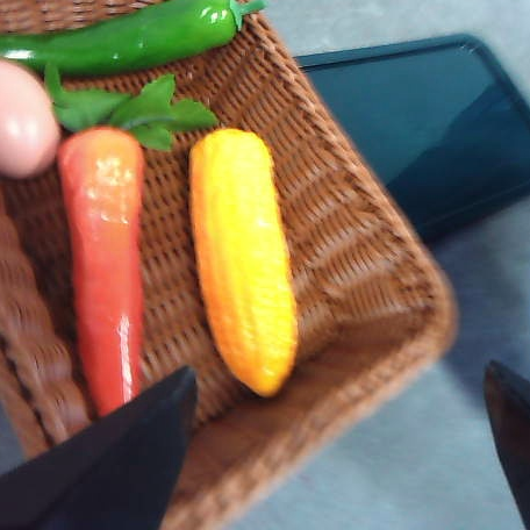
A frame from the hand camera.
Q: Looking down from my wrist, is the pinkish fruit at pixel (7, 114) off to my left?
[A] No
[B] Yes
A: [B] Yes
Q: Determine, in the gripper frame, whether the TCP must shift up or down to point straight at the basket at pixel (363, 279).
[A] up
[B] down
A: [B] down
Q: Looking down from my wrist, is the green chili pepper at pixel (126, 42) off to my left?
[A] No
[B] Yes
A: [B] Yes
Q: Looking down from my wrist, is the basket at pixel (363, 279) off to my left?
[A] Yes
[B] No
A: [B] No
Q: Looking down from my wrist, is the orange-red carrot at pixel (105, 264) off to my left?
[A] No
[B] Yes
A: [B] Yes
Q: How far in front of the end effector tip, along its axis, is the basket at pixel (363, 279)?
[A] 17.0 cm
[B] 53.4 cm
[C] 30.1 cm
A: [A] 17.0 cm
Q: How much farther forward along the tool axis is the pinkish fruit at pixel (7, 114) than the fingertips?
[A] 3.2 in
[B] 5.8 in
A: [B] 5.8 in
